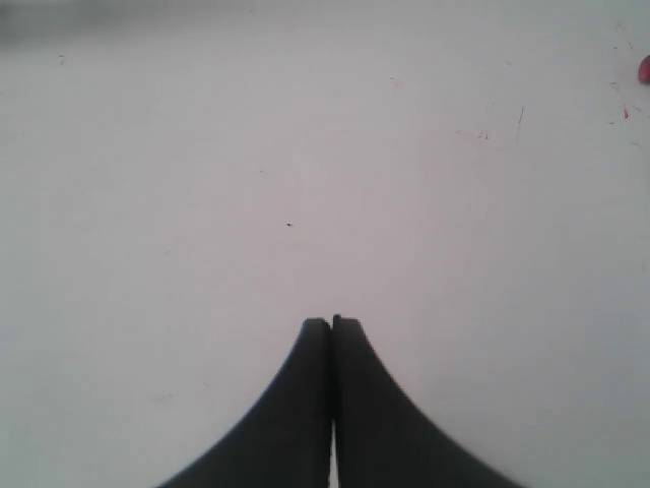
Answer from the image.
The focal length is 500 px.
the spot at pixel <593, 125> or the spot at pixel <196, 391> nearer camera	The spot at pixel <196, 391>
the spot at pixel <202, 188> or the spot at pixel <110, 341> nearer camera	The spot at pixel <110, 341>
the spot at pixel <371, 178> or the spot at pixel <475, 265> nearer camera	The spot at pixel <475, 265>
